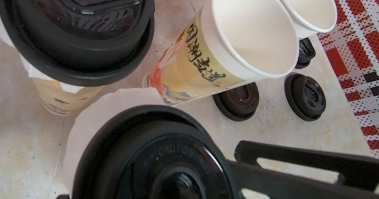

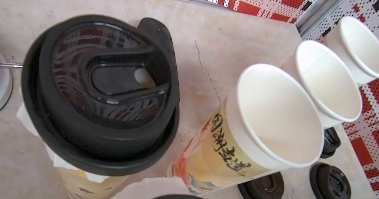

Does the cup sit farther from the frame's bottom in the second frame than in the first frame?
no
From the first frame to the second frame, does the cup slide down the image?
yes
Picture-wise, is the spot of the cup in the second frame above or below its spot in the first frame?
below
